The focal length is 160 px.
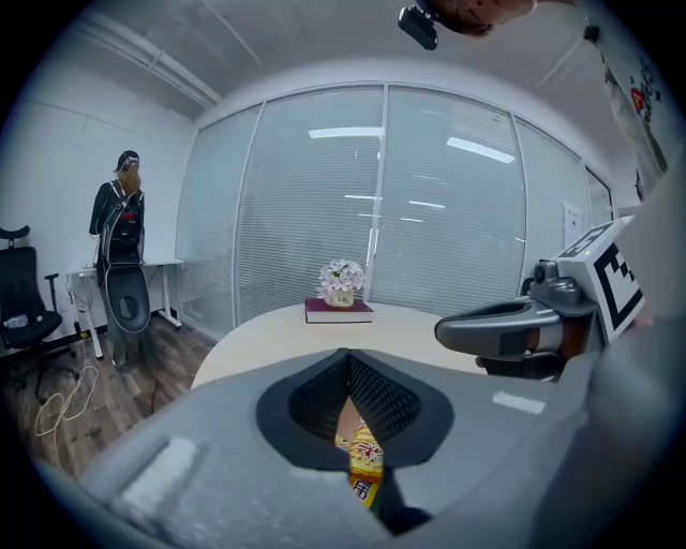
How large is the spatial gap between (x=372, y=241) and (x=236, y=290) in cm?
113.7

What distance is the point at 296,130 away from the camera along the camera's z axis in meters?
0.968

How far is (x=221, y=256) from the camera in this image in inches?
46.74

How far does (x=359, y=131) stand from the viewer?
88.9 cm

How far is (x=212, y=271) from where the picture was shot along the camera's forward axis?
1.225 metres

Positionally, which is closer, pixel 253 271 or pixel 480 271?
pixel 480 271

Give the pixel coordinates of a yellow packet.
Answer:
(364, 456)

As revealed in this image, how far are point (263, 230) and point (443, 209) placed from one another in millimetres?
1208

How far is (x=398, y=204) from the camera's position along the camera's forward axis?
0.898 metres

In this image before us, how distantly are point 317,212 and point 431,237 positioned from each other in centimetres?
71.6

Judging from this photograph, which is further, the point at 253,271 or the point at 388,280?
the point at 253,271

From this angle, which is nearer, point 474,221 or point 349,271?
point 349,271

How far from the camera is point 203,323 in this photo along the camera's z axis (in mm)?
1330

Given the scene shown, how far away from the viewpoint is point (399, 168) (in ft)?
2.864

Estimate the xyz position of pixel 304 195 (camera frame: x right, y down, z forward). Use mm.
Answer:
(-268, -505, 1003)

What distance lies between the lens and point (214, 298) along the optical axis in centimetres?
124.9

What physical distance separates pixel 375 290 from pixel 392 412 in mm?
924

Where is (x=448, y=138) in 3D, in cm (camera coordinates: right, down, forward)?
(68.2, -87.9, 78.1)
